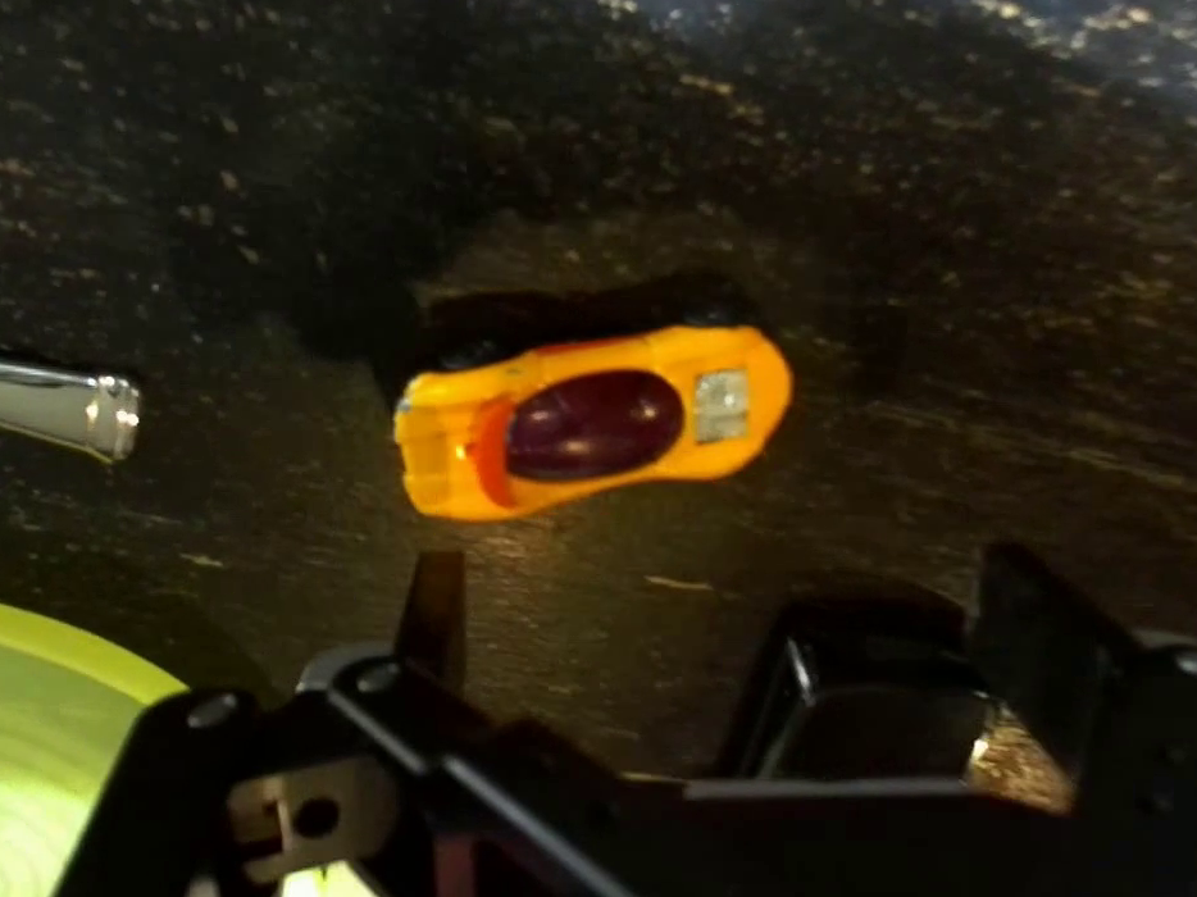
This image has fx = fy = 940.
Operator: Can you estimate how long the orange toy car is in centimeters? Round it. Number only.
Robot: 7
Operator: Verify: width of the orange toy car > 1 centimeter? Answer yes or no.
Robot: yes
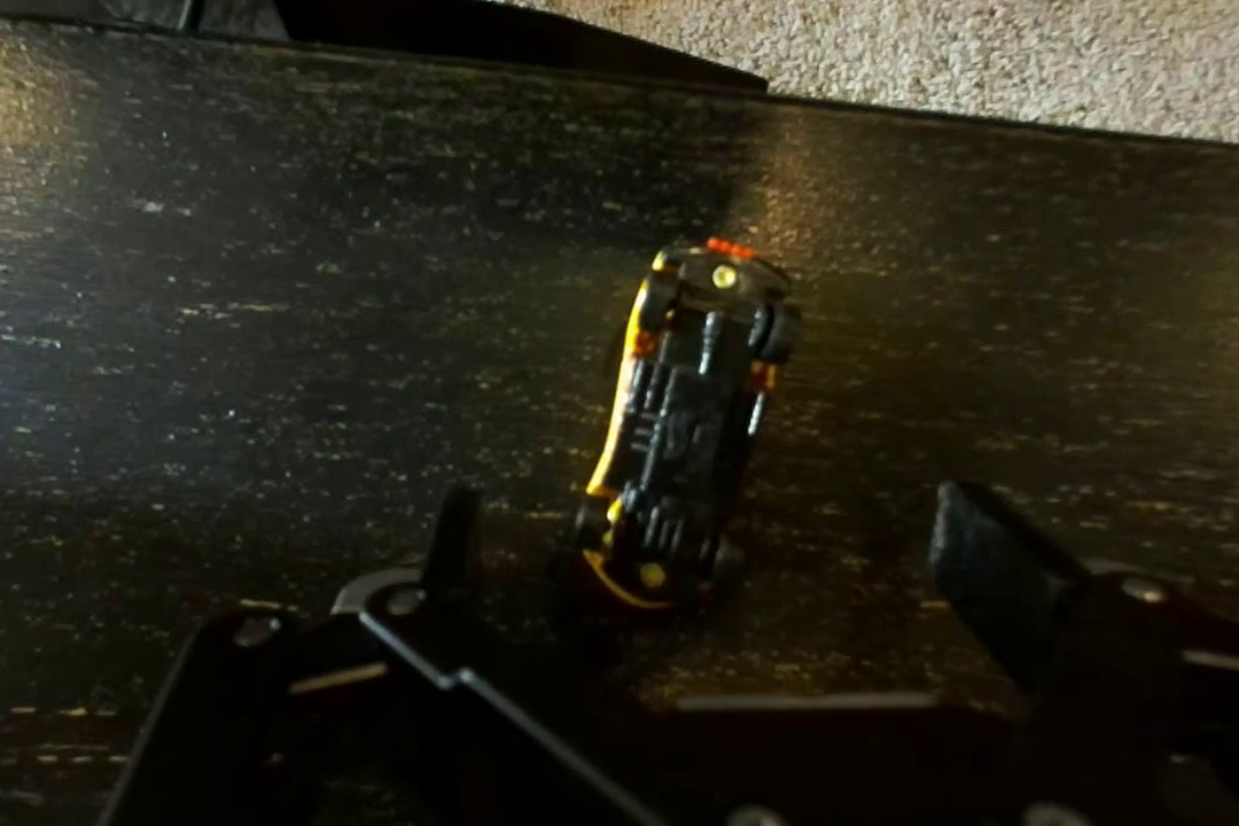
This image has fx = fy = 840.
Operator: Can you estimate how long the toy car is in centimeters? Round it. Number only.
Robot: 7
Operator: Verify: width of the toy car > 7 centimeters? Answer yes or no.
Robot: no
